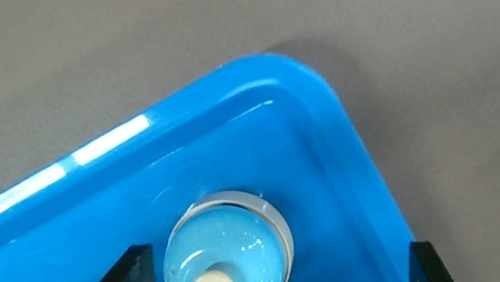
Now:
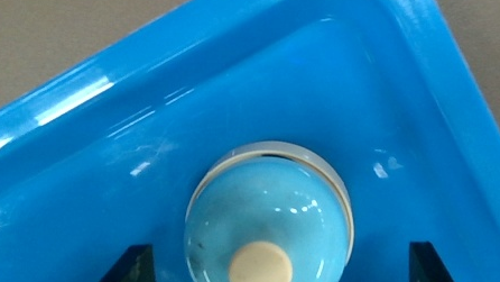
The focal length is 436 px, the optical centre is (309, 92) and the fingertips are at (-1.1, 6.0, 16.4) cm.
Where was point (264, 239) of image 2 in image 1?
[217, 268]
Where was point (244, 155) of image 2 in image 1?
[210, 203]
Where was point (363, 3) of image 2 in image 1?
[288, 97]
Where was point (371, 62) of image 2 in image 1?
[298, 135]
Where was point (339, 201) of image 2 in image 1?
[278, 238]
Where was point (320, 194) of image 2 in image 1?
[262, 234]
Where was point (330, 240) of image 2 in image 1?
[268, 267]
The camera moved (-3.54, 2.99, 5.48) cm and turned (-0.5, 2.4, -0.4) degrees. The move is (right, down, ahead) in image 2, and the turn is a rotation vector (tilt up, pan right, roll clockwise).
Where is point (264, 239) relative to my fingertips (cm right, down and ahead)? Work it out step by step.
Match in image 1: (217, 268)
Lens distortion: small
Corrected for the turn = (217, 268) rotated by (0.5, -2.4, 0.4) degrees = (197, 265)
Disparity in x = 197 - 264 = -67 px
Pixels from centre = 197 - 309 = -112 px
Depth = (focal length * move right - pixels from centre * move ahead) / disparity = (436 * (-3.54) - (-112) * 5.48) / (-67) = (-1543.44 - (-613.76)) / (-67) = -929.68 / (-67) = 13.9 cm
Right of the camera = (x - centre x) * depth / focal length = (264 - 309) * 13.9 / 436 = -1.4 cm
Down from the camera = (y - centre y) * depth / focal length = (239 - 92) * 13.9 / 436 = 4.7 cm
Offset = (right, down, depth) - fingertips = (-1.4, 4.7, 13.9) - (-1.1, 6.0, 16.4) = (-0.3, -1.3, -2.5) cm
Would the fingertips close on that exact spot? maybe
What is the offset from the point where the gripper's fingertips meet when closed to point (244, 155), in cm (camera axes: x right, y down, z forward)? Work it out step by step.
Match in image 1: (210, 203)
Lens distortion: small
Corrected for the turn = (210, 203) rotated by (0.5, -2.4, 0.4) degrees = (190, 199)
Disparity in x = 190 - 244 = -54 px
Pixels from centre = 190 - 309 = -119 px
Depth = (focal length * move right - pixels from centre * move ahead) / disparity = (436 * (-3.54) - (-119) * 5.48) / (-54) = (-1543.44 - (-652.12)) / (-54) = -891.32 / (-54) = 16.5 cm
Right of the camera = (x - centre x) * depth / focal length = (244 - 309) * 16.5 / 436 = -2.5 cm
Down from the camera = (y - centre y) * depth / focal length = (155 - 92) * 16.5 / 436 = 2.4 cm
Offset = (right, down, depth) - fingertips = (-2.5, 2.4, 16.5) - (-1.1, 6.0, 16.4) = (-1.4, -3.6, 0.1) cm
Would the fingertips close on that exact spot? no
